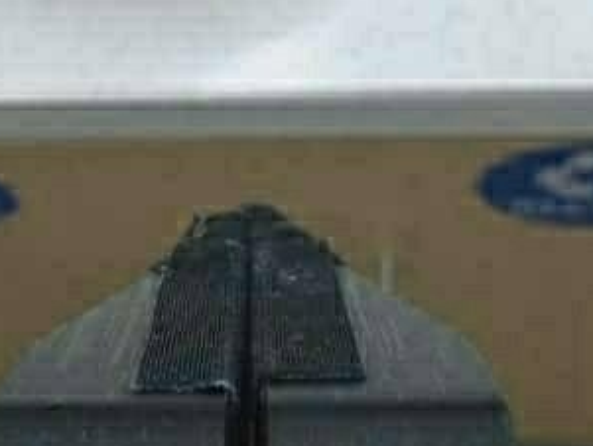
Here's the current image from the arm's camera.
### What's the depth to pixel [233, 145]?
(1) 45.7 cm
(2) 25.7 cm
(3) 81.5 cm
(1)

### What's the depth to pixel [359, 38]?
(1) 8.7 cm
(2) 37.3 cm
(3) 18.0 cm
(2)

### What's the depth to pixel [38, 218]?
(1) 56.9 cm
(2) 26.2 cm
(1)

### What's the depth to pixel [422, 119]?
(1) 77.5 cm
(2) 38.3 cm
(2)

